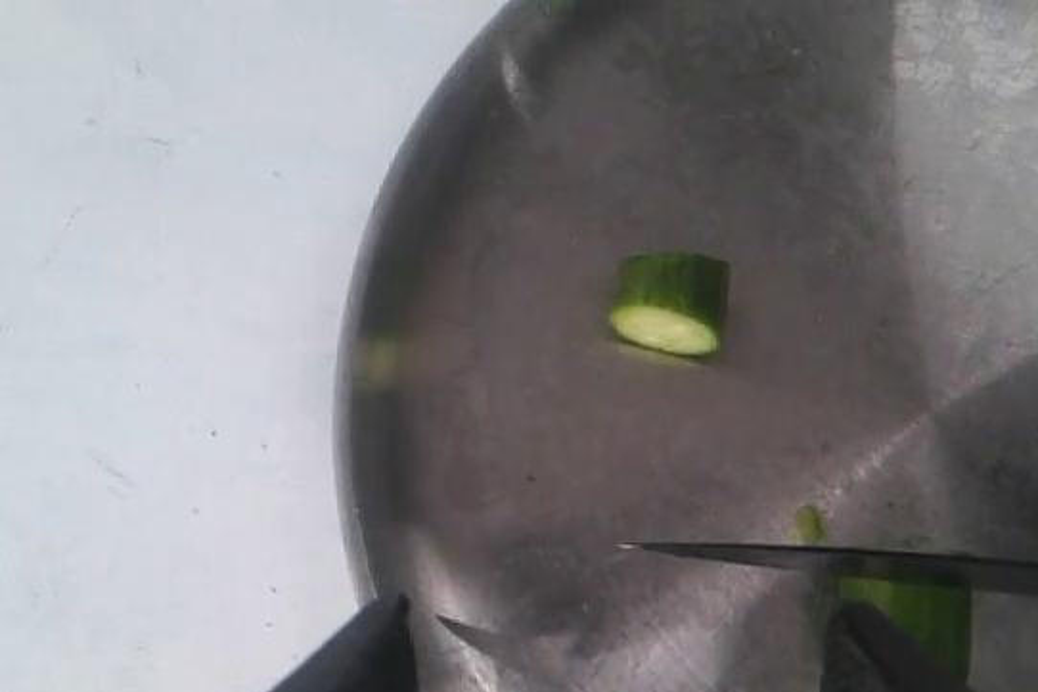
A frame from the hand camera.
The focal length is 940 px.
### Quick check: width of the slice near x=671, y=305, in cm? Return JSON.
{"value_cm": 2.1}

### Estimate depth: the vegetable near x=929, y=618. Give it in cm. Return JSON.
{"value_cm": 17.0}

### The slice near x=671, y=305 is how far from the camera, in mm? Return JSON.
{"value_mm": 170}

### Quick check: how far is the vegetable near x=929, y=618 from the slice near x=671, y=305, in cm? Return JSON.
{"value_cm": 7.3}

